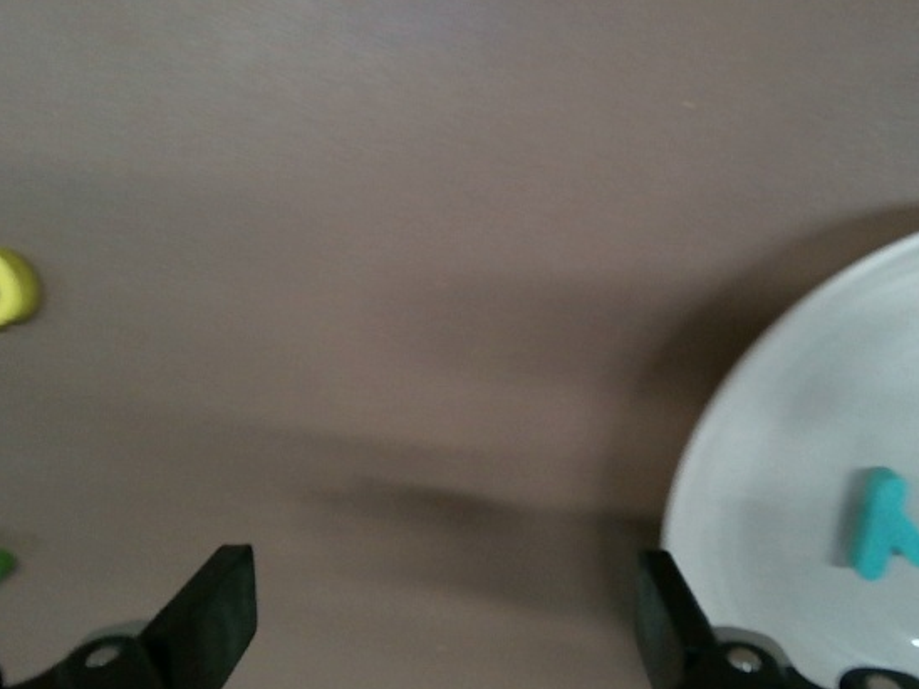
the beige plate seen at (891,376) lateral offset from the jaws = Right: 0.130 m
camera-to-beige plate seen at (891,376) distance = 0.192 m
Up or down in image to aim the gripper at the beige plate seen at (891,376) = Up
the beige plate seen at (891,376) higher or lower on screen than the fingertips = Higher
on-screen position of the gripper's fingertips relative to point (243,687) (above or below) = Above
